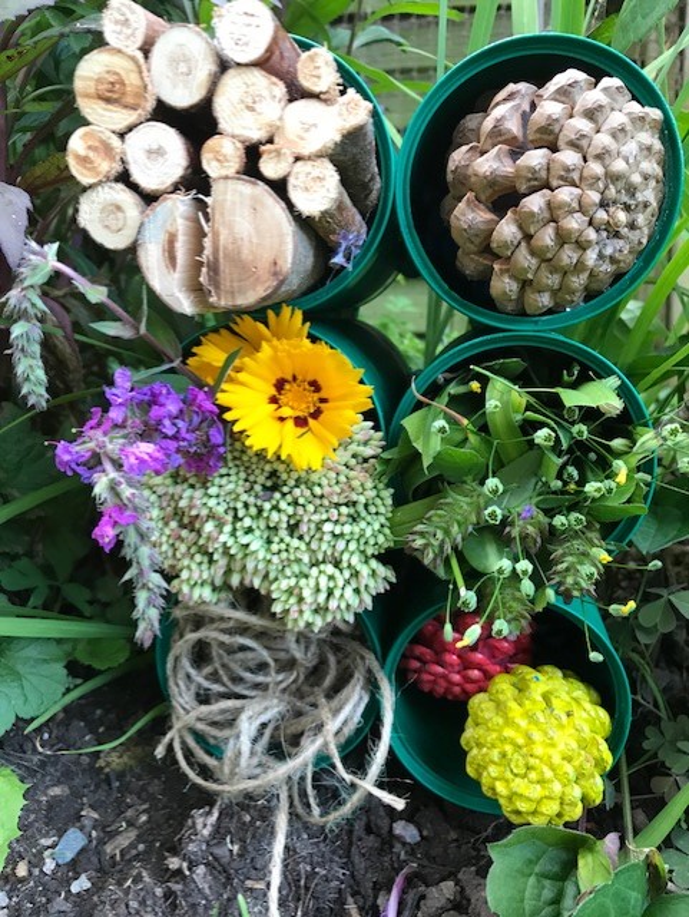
<question>Teleop here, how wide is the weathered log at [257, 247] so I can set the jaws? Measure in cm. Leave out the unit.</question>
<answer>4.5</answer>
<question>How far off is the bundle of green buds at [278, 532] from whoever took this picture? Measure in cm. Leave out the unit.</question>
<answer>46.4</answer>
<question>The large pine cone at [553, 189] — how wide is it in reality? Measure in cm. Leave out the unit.</question>
<answer>8.3</answer>
<question>How far should the jaws open to grab the yellow flower at [295, 400]? Measure in cm. Leave out the unit.</question>
<answer>5.3</answer>
